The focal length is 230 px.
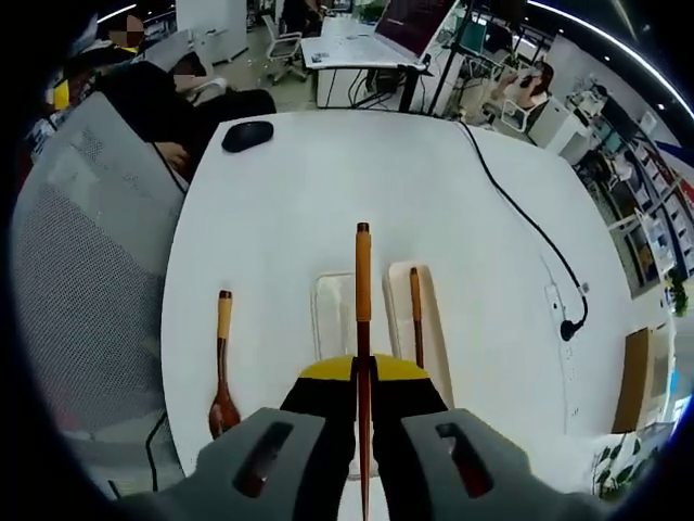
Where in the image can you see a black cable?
(521, 206)

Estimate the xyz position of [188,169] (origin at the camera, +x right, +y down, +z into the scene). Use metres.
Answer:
(-0.491, -0.241, 0.493)

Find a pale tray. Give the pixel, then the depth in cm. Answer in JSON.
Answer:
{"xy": [331, 309], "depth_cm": 24.1}

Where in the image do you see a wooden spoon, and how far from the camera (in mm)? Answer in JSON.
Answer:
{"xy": [222, 363], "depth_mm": 192}

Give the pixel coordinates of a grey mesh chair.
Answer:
[76, 272]

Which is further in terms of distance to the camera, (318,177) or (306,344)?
(318,177)

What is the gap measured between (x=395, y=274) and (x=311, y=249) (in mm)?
103

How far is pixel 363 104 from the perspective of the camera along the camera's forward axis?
1.827m

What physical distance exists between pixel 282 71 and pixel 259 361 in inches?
120.49

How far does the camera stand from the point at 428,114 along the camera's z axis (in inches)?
64.85

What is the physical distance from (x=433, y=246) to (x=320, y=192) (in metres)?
0.173

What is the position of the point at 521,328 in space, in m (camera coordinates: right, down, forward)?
(0.230, 0.106, 0.254)

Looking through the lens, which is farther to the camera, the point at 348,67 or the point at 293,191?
the point at 348,67

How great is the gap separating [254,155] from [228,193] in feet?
0.295

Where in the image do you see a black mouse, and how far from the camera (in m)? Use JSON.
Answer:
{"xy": [247, 134], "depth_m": 0.331}

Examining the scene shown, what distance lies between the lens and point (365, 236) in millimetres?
140

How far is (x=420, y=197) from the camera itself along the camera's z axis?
0.335 metres

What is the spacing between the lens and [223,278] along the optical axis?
24.0cm

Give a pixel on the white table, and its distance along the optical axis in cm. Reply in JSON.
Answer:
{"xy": [282, 206], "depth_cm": 29.6}

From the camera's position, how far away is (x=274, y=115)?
402 mm

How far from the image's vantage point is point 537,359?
23.3cm

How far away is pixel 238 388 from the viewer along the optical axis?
0.187 m

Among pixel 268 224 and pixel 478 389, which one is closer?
pixel 478 389
